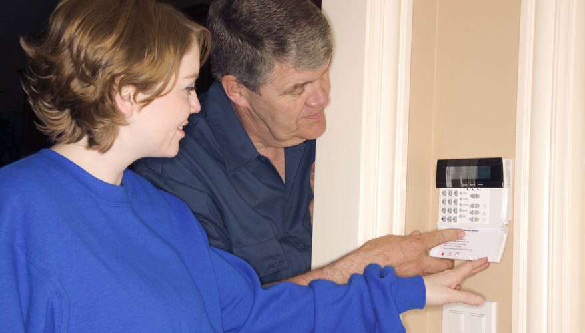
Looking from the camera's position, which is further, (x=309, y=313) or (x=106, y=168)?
(x=309, y=313)

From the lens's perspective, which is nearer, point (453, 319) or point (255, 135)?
point (453, 319)

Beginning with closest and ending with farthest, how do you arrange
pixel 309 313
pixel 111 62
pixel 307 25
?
pixel 111 62
pixel 309 313
pixel 307 25

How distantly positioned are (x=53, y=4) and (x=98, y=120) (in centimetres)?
340

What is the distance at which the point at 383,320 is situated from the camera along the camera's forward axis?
3.46ft

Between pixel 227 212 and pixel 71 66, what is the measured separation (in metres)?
0.60

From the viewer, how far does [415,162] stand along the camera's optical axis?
1.21 m

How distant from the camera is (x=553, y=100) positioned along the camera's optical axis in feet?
3.37

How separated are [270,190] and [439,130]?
465 mm

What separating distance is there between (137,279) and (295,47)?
669mm

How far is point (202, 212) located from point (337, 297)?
395 millimetres

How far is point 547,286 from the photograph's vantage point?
1024 millimetres

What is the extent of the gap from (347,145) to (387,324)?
0.37 meters

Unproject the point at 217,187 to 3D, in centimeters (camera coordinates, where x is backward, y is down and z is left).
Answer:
(-140, 5, 18)

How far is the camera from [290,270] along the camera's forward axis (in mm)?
1451

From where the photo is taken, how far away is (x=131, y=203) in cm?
98

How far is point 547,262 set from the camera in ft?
3.37

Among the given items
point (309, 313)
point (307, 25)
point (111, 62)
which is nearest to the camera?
point (111, 62)

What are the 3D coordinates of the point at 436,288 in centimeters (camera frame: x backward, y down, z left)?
(-109, 23, -27)

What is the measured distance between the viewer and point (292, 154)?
1.56m

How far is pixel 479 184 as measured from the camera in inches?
43.8

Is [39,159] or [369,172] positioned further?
[369,172]

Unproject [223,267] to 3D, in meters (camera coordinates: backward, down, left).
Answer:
(-1.11, 0.19, 0.13)
